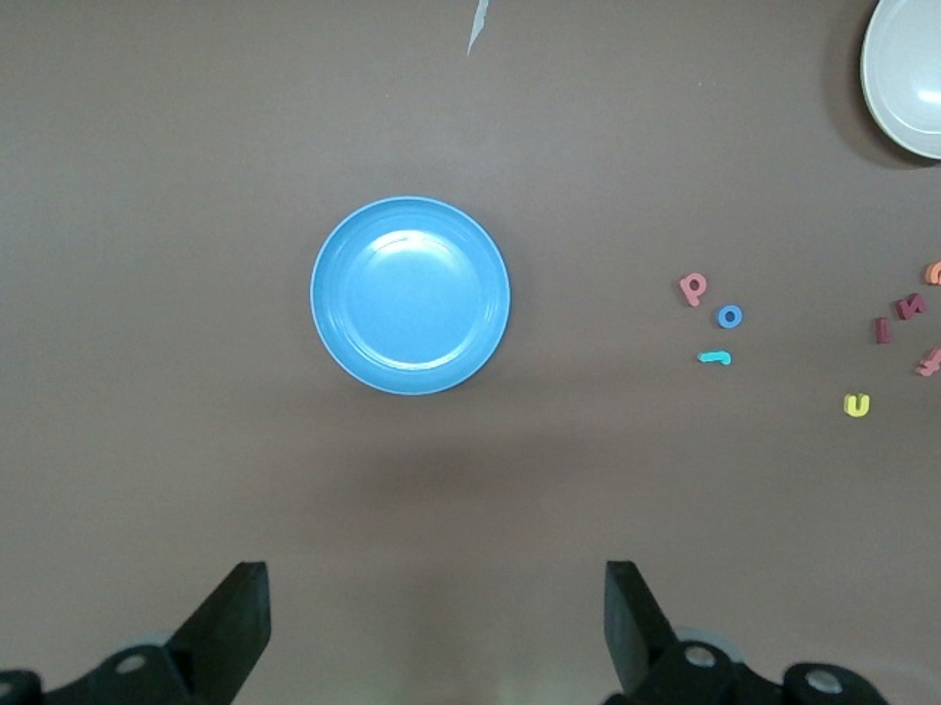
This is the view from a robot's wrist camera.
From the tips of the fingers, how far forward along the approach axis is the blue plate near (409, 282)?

Approx. 428 millimetres.

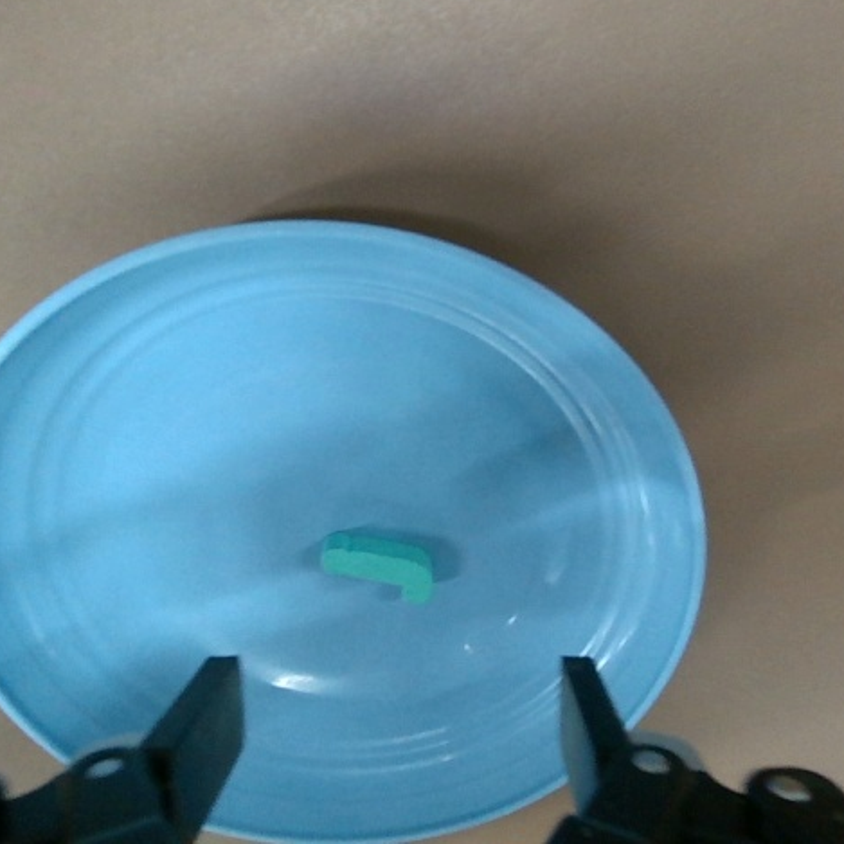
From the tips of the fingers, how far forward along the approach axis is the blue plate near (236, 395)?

Approx. 19 millimetres.

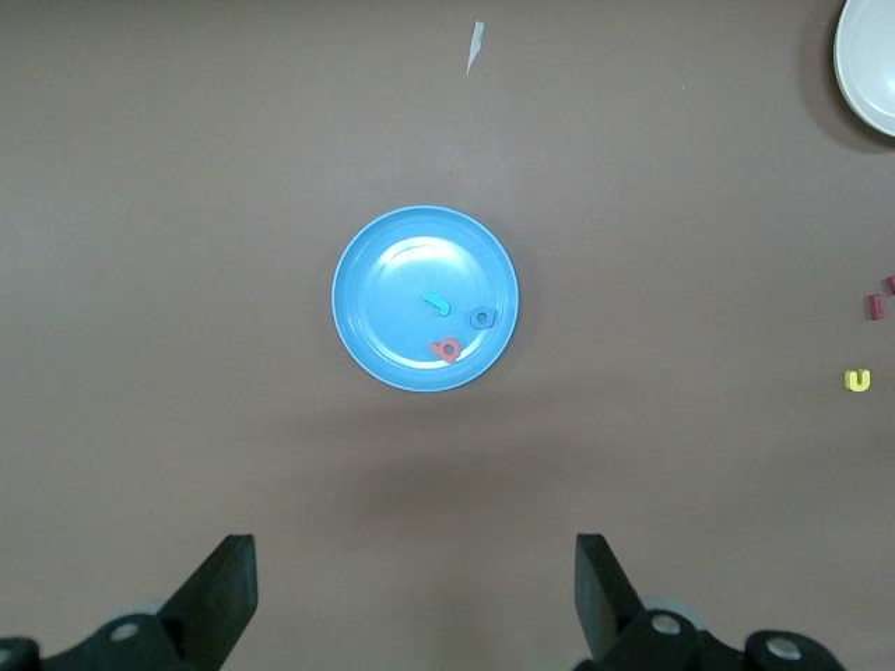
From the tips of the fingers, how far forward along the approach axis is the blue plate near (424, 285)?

Approx. 438 millimetres.

